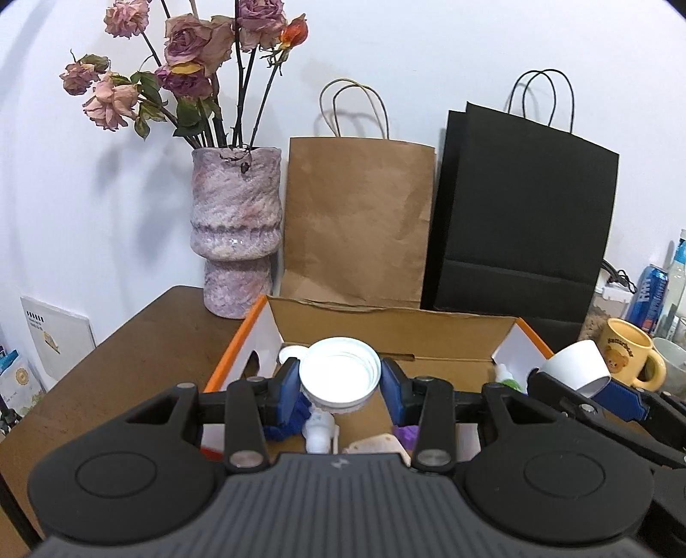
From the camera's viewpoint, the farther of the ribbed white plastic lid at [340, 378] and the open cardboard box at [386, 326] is the open cardboard box.
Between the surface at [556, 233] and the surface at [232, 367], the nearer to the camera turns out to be the surface at [232, 367].
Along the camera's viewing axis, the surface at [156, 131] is 18.5 inches out.
